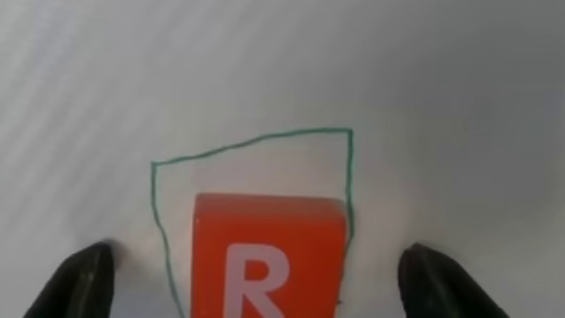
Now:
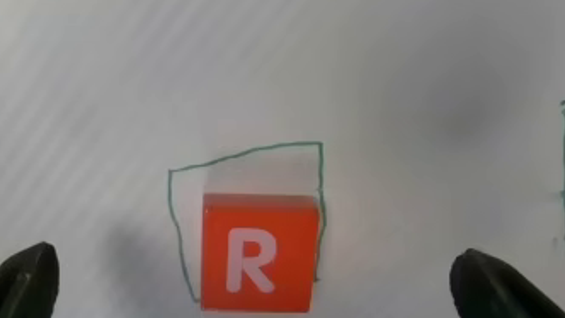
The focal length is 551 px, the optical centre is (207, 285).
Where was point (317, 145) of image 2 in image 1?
[346, 133]
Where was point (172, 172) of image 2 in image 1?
[157, 166]
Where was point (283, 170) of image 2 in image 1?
[300, 165]
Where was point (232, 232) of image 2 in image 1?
[231, 246]
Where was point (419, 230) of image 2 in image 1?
[473, 243]
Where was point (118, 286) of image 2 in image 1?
hidden
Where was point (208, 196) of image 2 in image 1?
[202, 196]
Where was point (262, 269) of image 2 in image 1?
[270, 294]
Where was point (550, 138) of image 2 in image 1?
out of view
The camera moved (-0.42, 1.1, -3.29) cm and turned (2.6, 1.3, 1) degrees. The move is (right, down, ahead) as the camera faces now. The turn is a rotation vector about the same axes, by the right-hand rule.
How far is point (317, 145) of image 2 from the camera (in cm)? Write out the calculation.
In image 1: (346, 133)
Lens distortion: small
With the camera's turn undone = (346, 133) rotated by (-2.6, -1.3, -1) degrees = (329, 158)
Disparity in y = 158 - 145 = 13 px
Pixels from centre = 158 - 285 = -127 px
Depth = (focal length * move down - pixels from centre * move ahead) / disparity = (551 * 1.1 - (-127) * (-3.29)) / 13 = (606.1 - 417.83) / 13 = 188.27 / 13 = 14.5 cm
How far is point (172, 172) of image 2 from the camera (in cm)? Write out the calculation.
In image 1: (157, 166)
Lens distortion: small
With the camera's turn undone = (157, 166) rotated by (-2.6, -1.3, -1) degrees = (143, 193)
Disparity in x = 143 - 172 = -29 px
Pixels from centre = 143 - 207 = -64 px
Depth = (focal length * move right - pixels from centre * move ahead) / disparity = (551 * (-0.42) - (-64) * (-3.29)) / (-29) = (-231.42 - 210.56) / (-29) = -441.98 / (-29) = 15.2 cm
